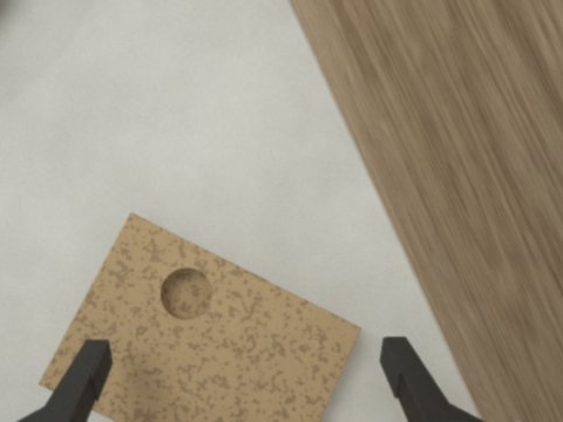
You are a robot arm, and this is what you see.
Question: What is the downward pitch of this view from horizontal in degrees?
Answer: 79

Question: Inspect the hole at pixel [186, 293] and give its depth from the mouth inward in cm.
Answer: 0.7

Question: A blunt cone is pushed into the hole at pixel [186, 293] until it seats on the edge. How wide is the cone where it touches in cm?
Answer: 1.9

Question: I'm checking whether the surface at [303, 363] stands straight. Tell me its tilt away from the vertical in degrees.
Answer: 90

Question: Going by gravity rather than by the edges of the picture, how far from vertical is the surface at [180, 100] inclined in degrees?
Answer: 90

